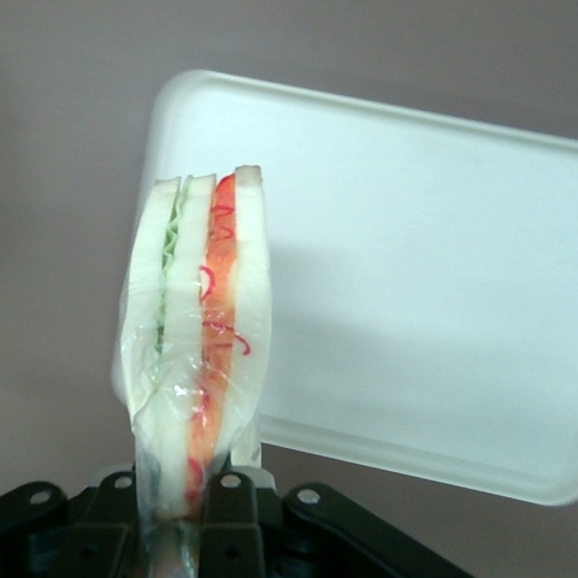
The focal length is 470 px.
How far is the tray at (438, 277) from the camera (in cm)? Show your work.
Real size: about 27.0 cm
Edges: (347, 460), (412, 111)
Size in pixels = sqrt((412 - 347)^2 + (460 - 111)^2) = 355 px
Depth = focal length * real size / size in pixels = 470 * 27.0 / 355 = 35.7 cm
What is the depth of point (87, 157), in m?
0.36
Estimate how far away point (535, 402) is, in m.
0.35
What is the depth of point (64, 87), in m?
0.35
